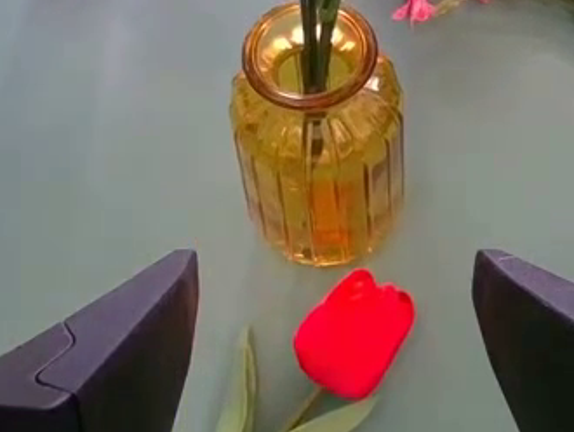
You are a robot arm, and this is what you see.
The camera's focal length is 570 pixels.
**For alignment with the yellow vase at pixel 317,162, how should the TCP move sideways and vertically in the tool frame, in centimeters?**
0.4cm to the left, then 0.1cm up

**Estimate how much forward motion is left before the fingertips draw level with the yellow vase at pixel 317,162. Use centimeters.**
6.7cm

